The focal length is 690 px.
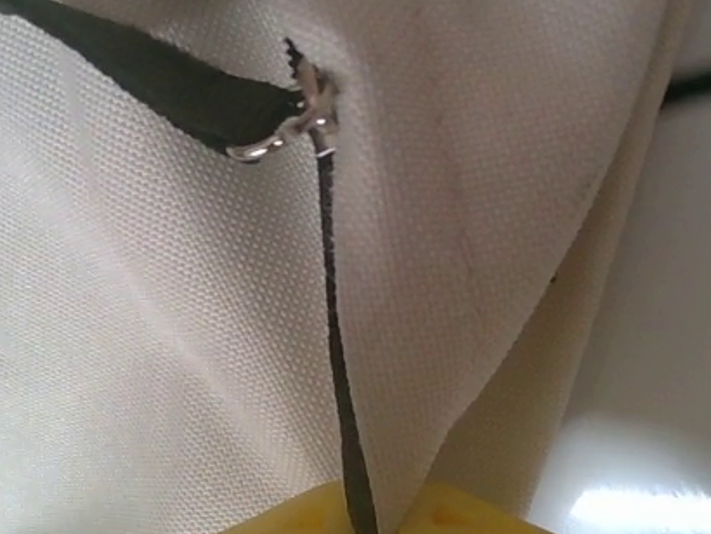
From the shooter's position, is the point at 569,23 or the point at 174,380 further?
the point at 174,380

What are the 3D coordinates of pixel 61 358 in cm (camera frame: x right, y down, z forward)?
(-5.6, 1.7, 13.1)

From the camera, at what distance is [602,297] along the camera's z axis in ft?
0.319

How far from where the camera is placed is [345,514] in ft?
0.261

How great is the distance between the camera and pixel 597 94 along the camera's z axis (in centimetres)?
8.1

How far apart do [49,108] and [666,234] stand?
95 mm

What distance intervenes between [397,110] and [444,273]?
0.067ft

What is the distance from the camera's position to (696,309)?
0.090 meters

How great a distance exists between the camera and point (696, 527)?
9.7 cm

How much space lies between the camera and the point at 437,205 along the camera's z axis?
83mm

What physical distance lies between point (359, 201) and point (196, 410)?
0.053 metres

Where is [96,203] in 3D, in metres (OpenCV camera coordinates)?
(-0.040, -0.010, 0.107)

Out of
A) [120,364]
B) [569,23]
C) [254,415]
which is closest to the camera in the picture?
[569,23]

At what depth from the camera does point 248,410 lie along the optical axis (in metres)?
0.103

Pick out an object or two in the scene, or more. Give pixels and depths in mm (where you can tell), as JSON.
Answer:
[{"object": "metal zipper slider", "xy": [304, 113], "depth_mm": 84}, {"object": "thin dark pull cord", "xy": [339, 366]}]

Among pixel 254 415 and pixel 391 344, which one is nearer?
pixel 391 344

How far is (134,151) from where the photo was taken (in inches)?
3.90

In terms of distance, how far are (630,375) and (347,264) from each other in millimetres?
47
